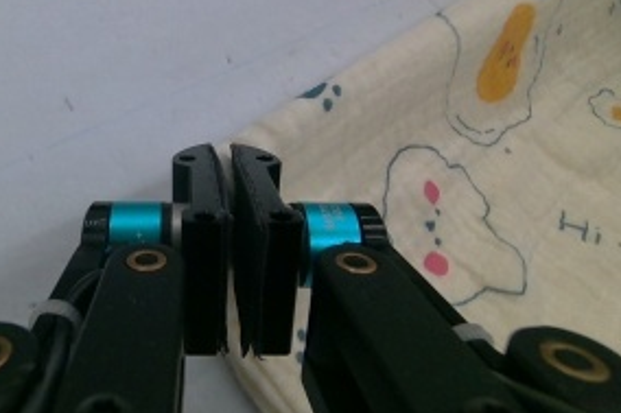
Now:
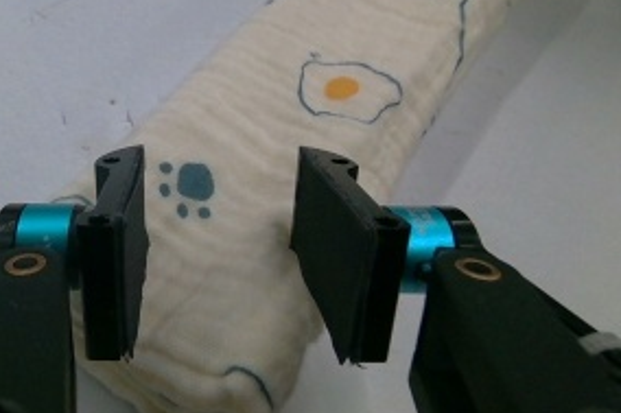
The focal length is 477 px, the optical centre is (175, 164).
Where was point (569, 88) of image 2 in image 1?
out of view
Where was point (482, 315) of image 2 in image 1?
on the gripper
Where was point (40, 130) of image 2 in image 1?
hidden
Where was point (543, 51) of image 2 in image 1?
out of view
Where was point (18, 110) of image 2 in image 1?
hidden
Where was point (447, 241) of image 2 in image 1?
on the gripper
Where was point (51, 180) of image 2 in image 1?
hidden
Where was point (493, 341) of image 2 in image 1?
on the gripper
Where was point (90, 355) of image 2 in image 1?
on the gripper
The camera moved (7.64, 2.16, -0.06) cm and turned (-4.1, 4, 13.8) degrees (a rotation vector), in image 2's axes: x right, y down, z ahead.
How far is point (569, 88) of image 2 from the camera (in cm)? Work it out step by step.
In image 1: out of view, so can't triangulate
Depth by eye ~ 19.4 cm
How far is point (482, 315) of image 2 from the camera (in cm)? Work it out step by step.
In image 1: it moves with the camera, so can't triangulate
Depth by eye ~ 5.9 cm
